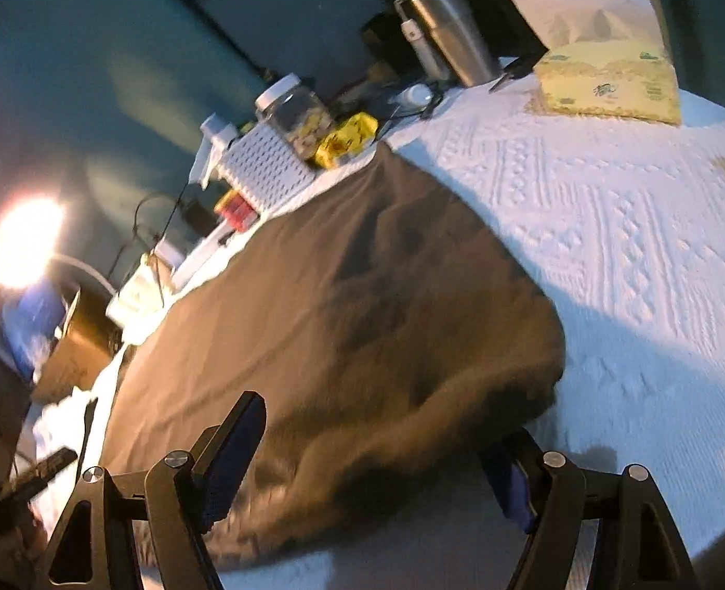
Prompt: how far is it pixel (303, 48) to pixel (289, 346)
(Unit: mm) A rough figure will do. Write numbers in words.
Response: Five hundred seventy-six millimetres

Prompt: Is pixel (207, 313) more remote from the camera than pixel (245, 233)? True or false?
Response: False

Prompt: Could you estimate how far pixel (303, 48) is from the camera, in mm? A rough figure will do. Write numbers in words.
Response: Four hundred sixty-nine millimetres

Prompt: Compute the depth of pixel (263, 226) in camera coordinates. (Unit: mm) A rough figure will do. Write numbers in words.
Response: Three hundred sixty-one millimetres

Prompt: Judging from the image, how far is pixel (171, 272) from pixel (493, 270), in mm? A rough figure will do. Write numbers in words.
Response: Five hundred thirty-four millimetres

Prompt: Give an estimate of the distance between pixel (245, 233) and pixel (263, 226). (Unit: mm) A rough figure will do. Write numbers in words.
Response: One hundred fifteen millimetres

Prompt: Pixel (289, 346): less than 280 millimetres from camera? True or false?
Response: True

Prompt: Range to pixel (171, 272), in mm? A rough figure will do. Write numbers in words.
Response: Four hundred ninety-six millimetres

